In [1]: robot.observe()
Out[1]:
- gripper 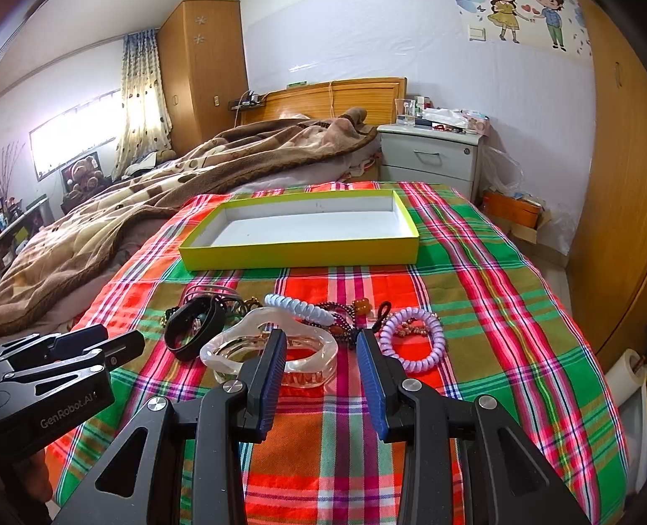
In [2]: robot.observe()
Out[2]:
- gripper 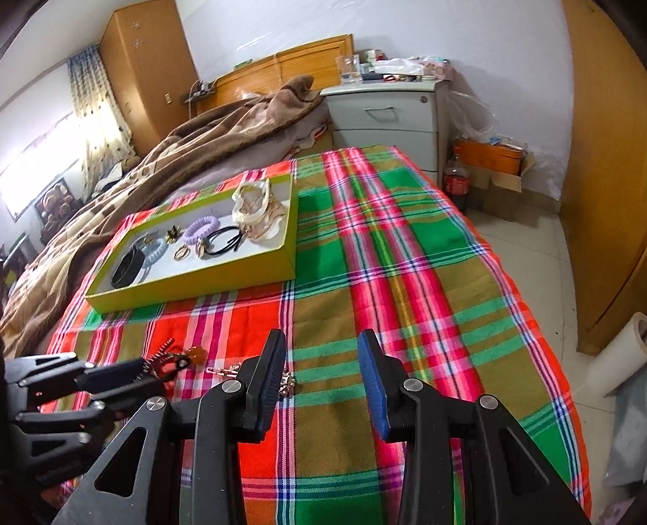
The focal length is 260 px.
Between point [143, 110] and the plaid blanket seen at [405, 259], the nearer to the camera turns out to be the plaid blanket seen at [405, 259].
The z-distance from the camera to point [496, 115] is 81 centimetres.
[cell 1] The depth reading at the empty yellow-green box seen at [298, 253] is 26 centimetres.
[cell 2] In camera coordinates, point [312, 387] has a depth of 14 centimetres.
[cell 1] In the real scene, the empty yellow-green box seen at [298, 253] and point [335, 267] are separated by 4 centimetres, point to point.
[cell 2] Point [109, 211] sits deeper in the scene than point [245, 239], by 44 centimetres.
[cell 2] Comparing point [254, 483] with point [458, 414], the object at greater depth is point [254, 483].
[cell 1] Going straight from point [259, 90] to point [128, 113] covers 133 centimetres.
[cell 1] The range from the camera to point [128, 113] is 160 centimetres.
